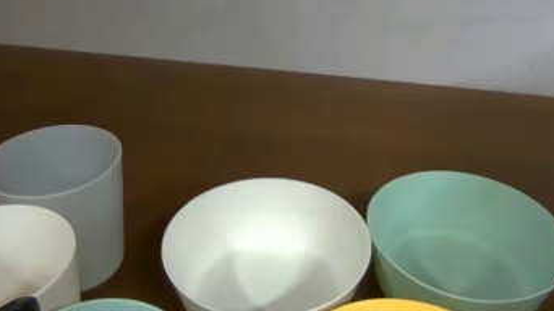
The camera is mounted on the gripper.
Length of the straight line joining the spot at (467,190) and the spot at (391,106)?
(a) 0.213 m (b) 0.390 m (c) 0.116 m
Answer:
(a) 0.213 m
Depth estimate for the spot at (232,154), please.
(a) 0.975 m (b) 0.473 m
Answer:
(b) 0.473 m
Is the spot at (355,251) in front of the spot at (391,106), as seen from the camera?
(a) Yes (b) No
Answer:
(a) Yes
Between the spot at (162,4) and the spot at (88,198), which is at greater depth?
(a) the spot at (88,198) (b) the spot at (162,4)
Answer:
(b) the spot at (162,4)
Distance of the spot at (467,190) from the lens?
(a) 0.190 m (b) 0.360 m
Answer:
(b) 0.360 m
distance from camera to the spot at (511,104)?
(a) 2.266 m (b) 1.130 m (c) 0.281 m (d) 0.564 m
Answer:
(d) 0.564 m
